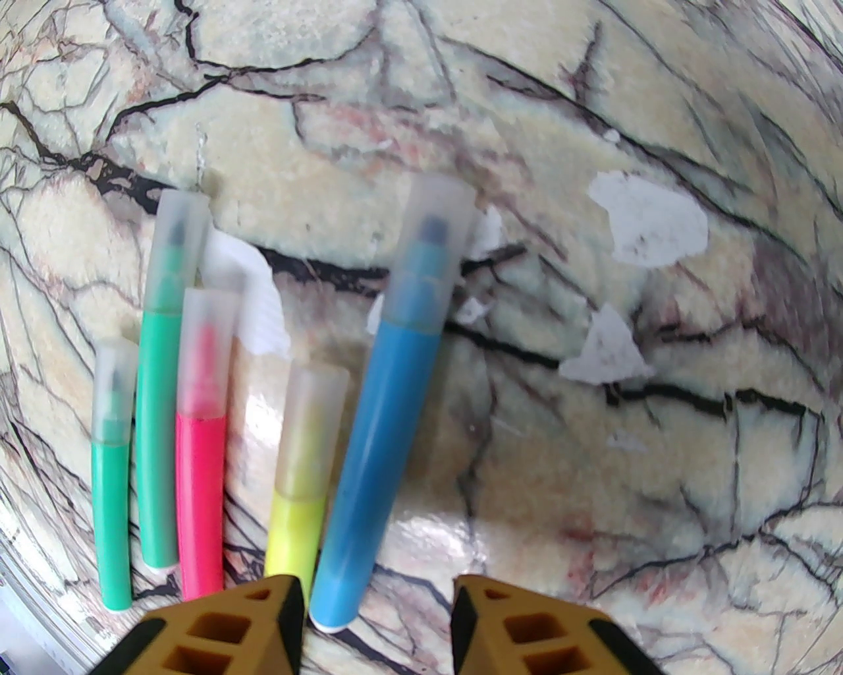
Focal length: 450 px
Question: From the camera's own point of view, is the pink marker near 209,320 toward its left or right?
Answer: Left.

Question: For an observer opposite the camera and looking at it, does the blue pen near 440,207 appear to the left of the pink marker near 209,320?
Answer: Yes.

